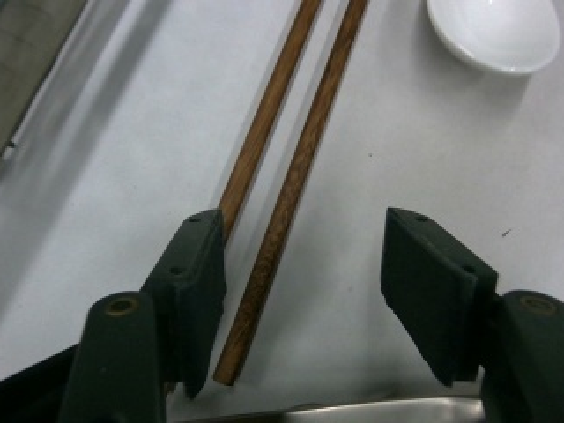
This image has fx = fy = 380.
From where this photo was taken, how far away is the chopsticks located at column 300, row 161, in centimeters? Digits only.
12.5
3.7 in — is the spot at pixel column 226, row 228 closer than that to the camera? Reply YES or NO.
NO
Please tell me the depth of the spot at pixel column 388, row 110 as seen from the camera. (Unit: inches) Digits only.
5.1
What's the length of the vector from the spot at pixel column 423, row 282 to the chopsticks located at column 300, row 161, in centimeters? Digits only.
5.9
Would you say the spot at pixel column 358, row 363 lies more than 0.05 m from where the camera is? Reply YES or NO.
YES
